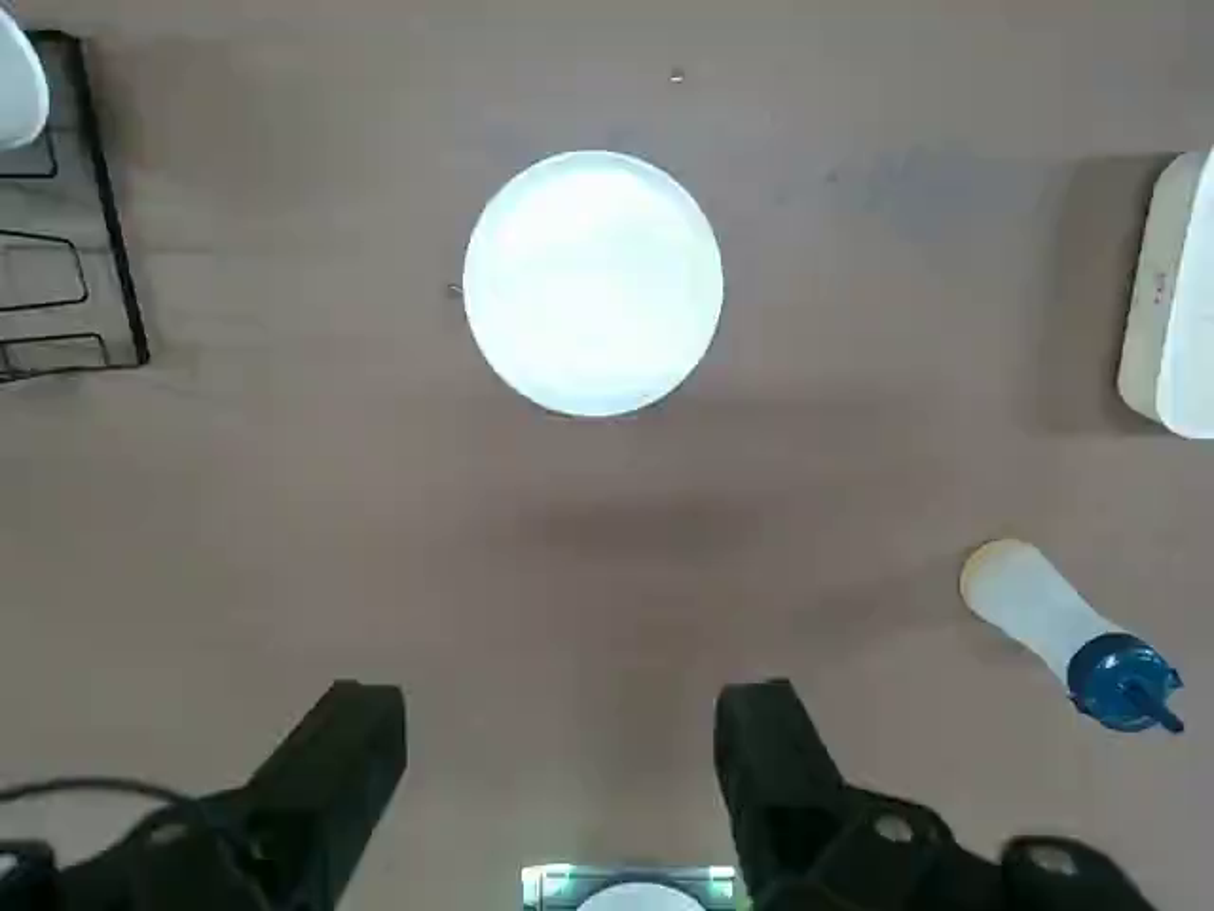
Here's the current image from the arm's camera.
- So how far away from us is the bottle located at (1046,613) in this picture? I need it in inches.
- I'd say 19in.
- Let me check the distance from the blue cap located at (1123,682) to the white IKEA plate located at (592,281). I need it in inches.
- Around 17in.
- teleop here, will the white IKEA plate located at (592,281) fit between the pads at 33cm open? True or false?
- True.
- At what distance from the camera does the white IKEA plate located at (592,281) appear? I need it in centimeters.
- About 53cm.
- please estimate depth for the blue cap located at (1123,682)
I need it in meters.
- That's 0.44m.
